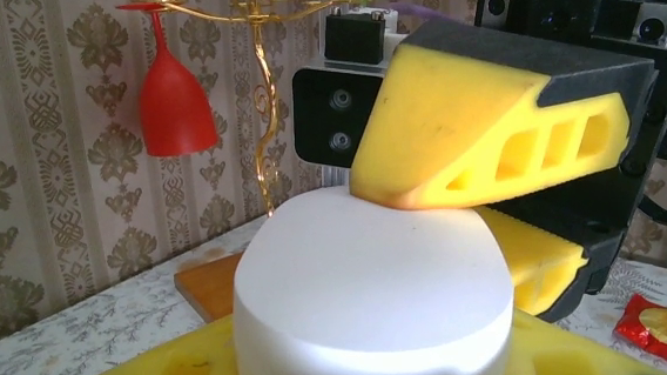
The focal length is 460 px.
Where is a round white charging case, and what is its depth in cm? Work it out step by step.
Pixel: (372, 309)
Edge pixels: (234, 315), (511, 315)
Span in the image = 511 − 234 = 277 px
True span ≈ 3.6 cm
Distance = focal length × true span / span in the image = 460 × 3.6 / 277 = 6.0 cm
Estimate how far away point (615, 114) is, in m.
0.100
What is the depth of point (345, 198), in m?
0.086
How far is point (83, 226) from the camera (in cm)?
53.4
